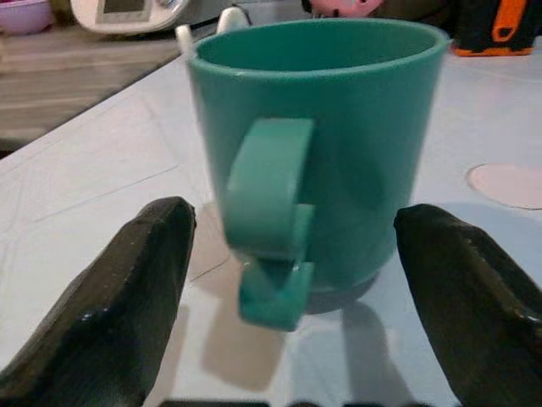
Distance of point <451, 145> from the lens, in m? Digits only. 0.239
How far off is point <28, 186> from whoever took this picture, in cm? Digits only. 24.0
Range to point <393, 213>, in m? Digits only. 0.113
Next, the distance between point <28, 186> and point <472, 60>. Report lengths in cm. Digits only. 45.6
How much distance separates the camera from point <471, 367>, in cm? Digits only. 6.8
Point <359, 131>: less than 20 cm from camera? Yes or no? Yes
